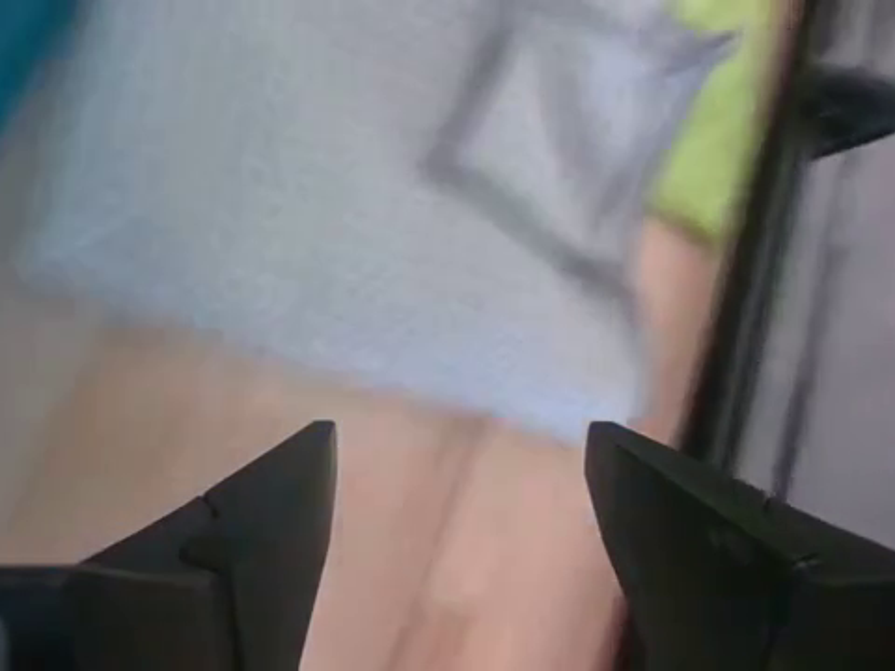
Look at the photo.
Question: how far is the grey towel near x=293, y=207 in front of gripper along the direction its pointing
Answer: 3 in

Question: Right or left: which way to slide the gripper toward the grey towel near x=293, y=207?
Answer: left

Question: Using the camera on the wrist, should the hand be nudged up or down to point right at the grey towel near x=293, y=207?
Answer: up

